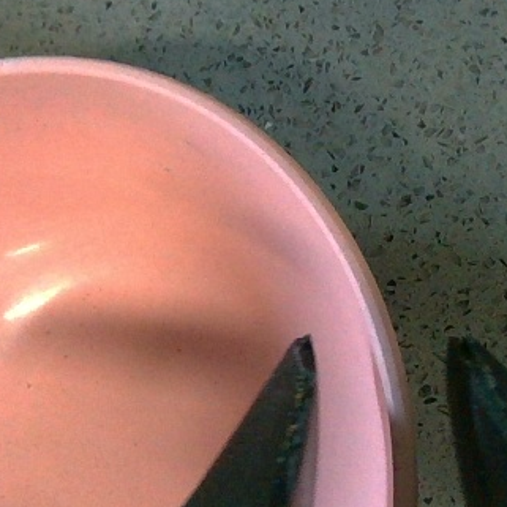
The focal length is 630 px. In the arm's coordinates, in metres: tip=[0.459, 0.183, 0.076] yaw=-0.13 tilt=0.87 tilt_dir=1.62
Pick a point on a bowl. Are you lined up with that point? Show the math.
Bowl: pixel (67, 262)
Going straight down, the gripper lands at: (357, 352)
Error right in the image ≈ -0.071 m
Error up in the image ≈ 0.024 m
Image right, in the arm's axes = (cos(yaw), sin(yaw)) = (cos(-0.13), sin(-0.13)) = (0.992, -0.130)
Image up, in the arm's axes = (-sin(yaw), cos(yaw)) = (0.130, 0.992)
Move = error right * image right + error up * image up = -0.071 * (0.992, -0.130) + 0.024 * (0.130, 0.992) = (-0.067, 0.033) m
Goal = tip + move = (0.459, 0.183) + (-0.067, 0.033) = (0.392, 0.216) m
Length of the move = sqrt((-0.067)^2 + 0.033^2) = 0.075 m
Lined up (within 0.02 m)? 0.075 >= 0.02, so no
